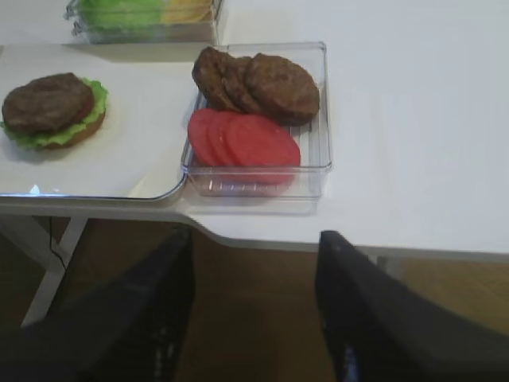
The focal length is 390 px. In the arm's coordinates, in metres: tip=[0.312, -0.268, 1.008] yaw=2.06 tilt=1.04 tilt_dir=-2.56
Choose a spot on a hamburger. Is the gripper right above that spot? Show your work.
Hamburger: at (52, 109)
Where the gripper would land: (291, 380)
Gap right in the image ≈ -0.234 m
Gap up in the image ≈ 0.250 m
Image right, in the arm's axes = (cos(yaw), sin(yaw)) = (cos(2.06), sin(2.06)) = (-0.470, 0.883)
Image up, in the arm's axes = (-sin(yaw), cos(yaw)) = (-0.883, -0.470)
Move = gap right * image right + gap up * image up = -0.234 * (-0.470, 0.883) + 0.250 * (-0.883, -0.470) = (-0.111, -0.324) m
Goal = tip + move = (0.312, -0.268) + (-0.111, -0.324) = (0.201, -0.592) m
Distance to move = sqrt((-0.111)^2 + (-0.324)^2) = 0.342 m
Lined up (within 0.02 m)? 0.342 >= 0.02, so no
